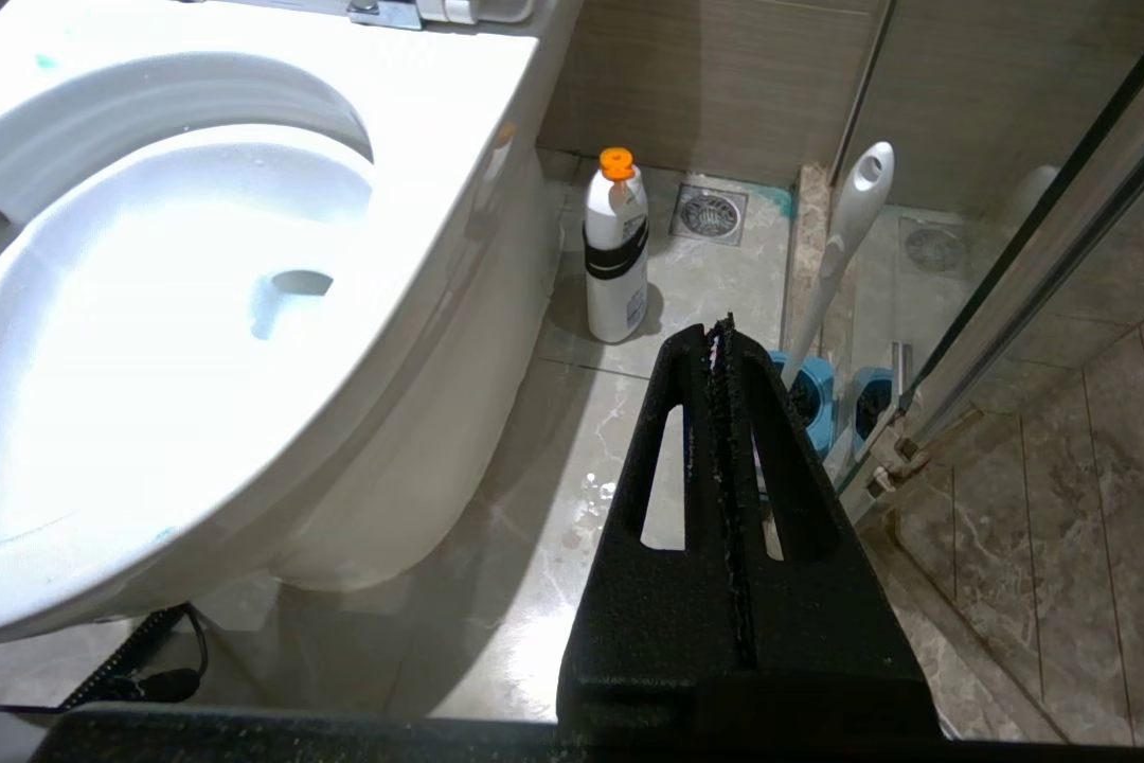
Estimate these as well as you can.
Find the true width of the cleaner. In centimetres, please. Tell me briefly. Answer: Maybe 6.9 cm.
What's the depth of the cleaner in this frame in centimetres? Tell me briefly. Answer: Maybe 70.0 cm.
